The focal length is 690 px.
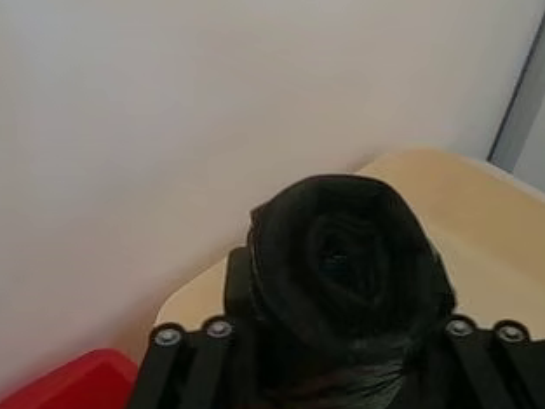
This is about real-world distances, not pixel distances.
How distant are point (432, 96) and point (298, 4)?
0.29 metres

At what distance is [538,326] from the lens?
0.58 metres

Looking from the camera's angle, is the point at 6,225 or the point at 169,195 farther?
the point at 169,195

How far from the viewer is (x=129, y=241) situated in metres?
0.40

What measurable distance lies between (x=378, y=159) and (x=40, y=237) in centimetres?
34.2

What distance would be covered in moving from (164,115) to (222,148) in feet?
0.21

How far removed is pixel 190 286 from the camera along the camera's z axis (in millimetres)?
451

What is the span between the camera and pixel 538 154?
0.95 m

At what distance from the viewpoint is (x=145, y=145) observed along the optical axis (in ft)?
1.21

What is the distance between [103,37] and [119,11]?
0.01 metres

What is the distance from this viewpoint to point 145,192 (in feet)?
1.27

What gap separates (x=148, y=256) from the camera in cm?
42.1

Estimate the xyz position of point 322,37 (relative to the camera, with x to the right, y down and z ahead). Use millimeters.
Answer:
(34, -111, 455)

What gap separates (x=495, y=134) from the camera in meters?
0.94

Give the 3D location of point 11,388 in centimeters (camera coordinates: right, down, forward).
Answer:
(-14.2, 10.0, 38.0)

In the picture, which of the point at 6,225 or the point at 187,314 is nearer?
the point at 6,225

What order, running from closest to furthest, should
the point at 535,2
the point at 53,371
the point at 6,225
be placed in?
the point at 6,225
the point at 53,371
the point at 535,2

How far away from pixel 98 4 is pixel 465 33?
451 mm

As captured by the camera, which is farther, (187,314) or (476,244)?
(476,244)

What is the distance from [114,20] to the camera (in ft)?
1.02

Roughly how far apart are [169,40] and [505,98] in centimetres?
65.0

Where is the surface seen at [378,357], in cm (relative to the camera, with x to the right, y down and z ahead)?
(2.3, 3.3, 14.6)

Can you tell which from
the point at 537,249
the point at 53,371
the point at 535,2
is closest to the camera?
the point at 53,371
